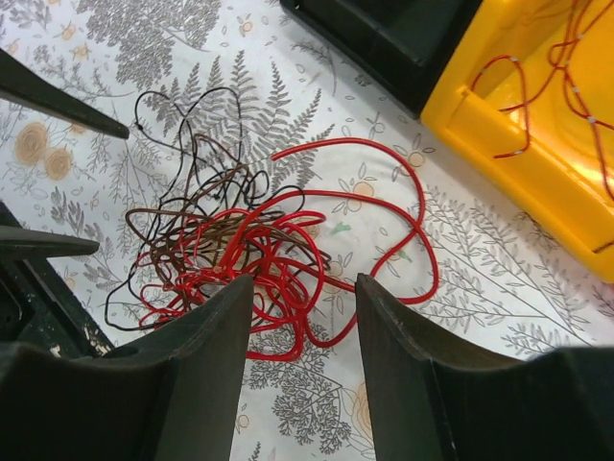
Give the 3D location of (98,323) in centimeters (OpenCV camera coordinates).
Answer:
(-15.5, 6.6, 27.8)

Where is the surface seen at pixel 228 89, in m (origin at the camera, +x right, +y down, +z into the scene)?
(-0.057, -0.106, 0.274)

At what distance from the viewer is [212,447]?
8.8 centimetres

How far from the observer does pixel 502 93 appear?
0.693 ft

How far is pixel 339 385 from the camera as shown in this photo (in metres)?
0.221

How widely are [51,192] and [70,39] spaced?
0.459 feet

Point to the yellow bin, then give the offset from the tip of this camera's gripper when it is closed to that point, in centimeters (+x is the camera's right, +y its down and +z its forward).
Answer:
[508,134], offset (9.3, -6.4, 2.0)

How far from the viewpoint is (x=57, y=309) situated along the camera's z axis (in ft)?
0.979

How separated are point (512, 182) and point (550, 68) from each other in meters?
0.081

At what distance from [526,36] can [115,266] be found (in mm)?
294

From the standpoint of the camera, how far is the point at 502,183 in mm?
183

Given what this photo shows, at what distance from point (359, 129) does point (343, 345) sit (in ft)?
0.441

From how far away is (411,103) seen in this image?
20.0 centimetres

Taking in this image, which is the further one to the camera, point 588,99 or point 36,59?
point 36,59

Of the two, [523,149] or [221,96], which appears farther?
[221,96]

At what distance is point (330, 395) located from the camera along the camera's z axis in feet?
0.727

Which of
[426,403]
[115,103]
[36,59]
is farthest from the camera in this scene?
[36,59]

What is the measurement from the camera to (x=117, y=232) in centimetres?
28.5
